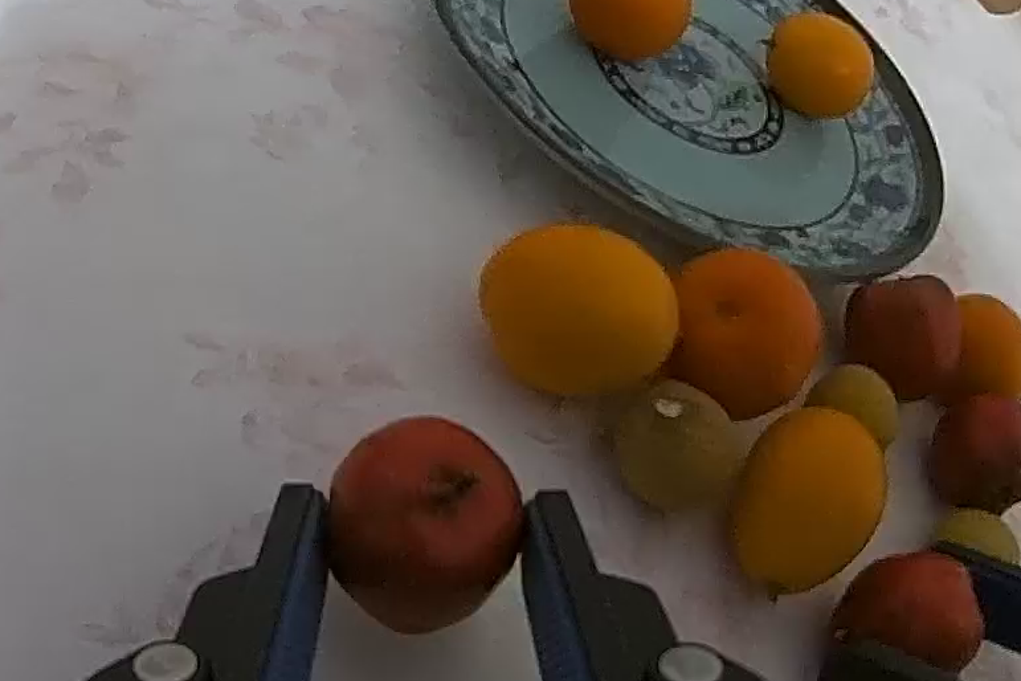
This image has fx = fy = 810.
Prompt: Based on this photo, what's the distance between the blue patterned plate near column 682, row 135 and the red apple near column 424, row 518? Answer in mm. Format: JSON
Response: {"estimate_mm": 153}

Prompt: the red apple near column 424, row 518 how wide
Answer in mm. Format: JSON
Response: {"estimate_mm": 27}

Prompt: Depth-wise, which is further back, the blue patterned plate or the red apple near column 424, row 518? Format: JSON
Response: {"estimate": "blue patterned plate"}

